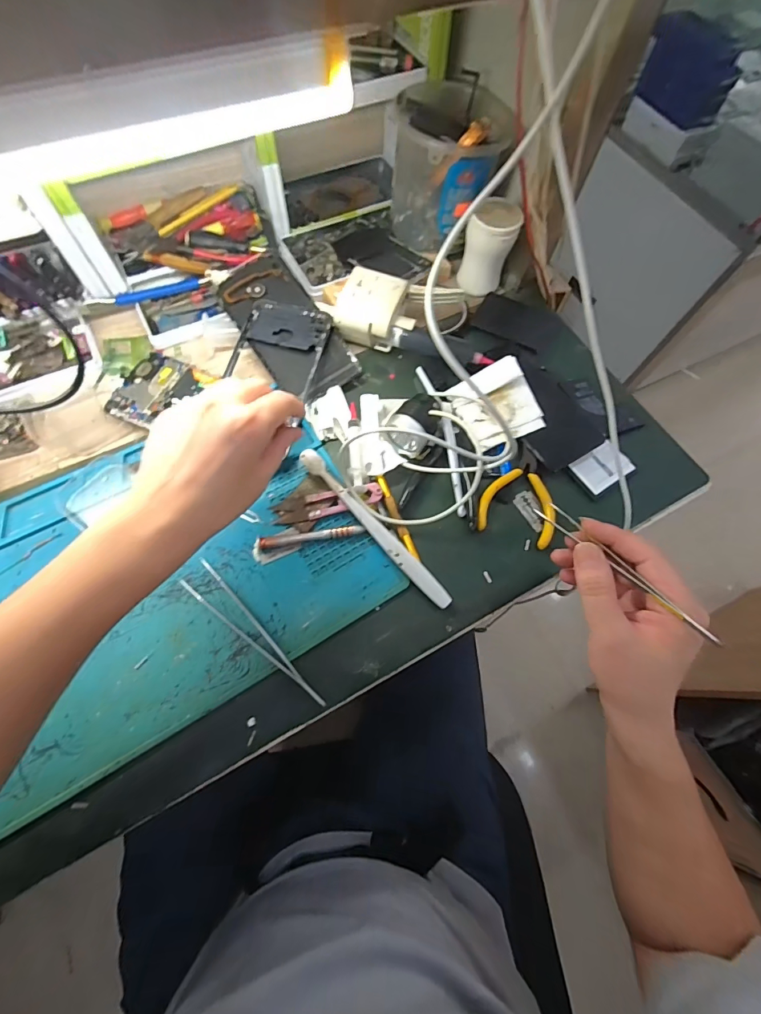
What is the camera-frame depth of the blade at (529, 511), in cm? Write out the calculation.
Edge pixels: (515, 493), (542, 529)
True span parallel to the image plane ≈ 4.2 cm
Apparent span = sqrt((542 - 515)^2 + (529 - 493)^2) = 45 px
Focal length ≈ 410 px
Distance = focal length * true span / apparent span = 410 * 4.2 / 45 = 38.3 cm
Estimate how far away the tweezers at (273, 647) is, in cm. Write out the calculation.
Edge pixels: (201, 559), (325, 707)
True span parallel to the image plane ≈ 15.2 cm
Apparent span = sqrt((325 - 201)^2 + (707 - 559)^2) = 193 px
Distance = focal length * true span / apparent span = 410 * 15.2 / 193 = 32.3 cm
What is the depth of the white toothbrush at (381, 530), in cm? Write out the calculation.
Edge pixels: (302, 451), (448, 605)
True span parallel to the image plane ≈ 18.7 cm
Apparent span = sqrt((448 - 302)^2 + (605 - 451)^2) = 212 px
Distance = focal length * true span / apparent span = 410 * 18.7 / 212 = 36.2 cm
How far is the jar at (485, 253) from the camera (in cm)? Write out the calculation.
Edge pixels: (505, 199), (467, 294)
True span parallel to the image plane ≈ 11.4 cm
Apparent span = sqrt((505 - 467)^2 + (294 - 199)^2) = 102 px
Distance = focal length * true span / apparent span = 410 * 11.4 / 102 = 45.8 cm
